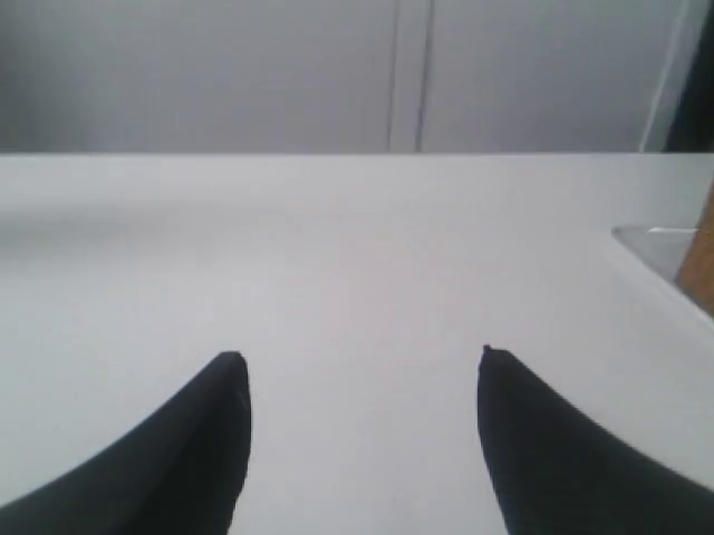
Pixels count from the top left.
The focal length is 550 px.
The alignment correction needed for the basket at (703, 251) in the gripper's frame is 25.6 cm right and 7.8 cm down.
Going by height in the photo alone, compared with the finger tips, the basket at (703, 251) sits higher.
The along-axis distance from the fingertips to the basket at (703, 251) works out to 28.1 cm.
